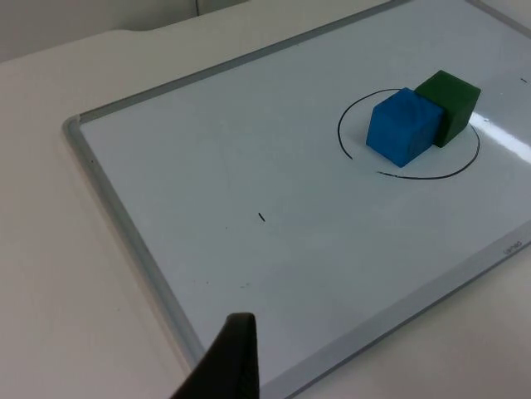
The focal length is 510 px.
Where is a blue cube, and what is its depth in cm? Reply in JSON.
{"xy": [404, 120], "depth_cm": 49.1}
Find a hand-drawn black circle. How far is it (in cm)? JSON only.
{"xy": [450, 174], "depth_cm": 51.7}
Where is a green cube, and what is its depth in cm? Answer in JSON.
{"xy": [456, 96], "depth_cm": 51.4}
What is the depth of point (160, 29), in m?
0.699
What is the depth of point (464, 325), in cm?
41.4
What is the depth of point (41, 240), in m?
0.470
